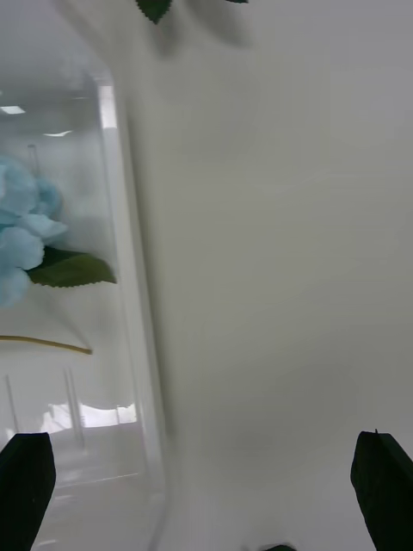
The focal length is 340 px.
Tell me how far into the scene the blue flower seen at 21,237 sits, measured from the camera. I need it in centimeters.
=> 20.6 cm
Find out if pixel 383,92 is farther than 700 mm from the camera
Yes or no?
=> no
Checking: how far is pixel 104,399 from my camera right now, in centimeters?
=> 28.6 cm
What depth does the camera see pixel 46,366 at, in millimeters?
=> 277 mm
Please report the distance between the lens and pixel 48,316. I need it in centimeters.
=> 27.4 cm
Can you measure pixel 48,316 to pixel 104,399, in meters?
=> 0.084 m
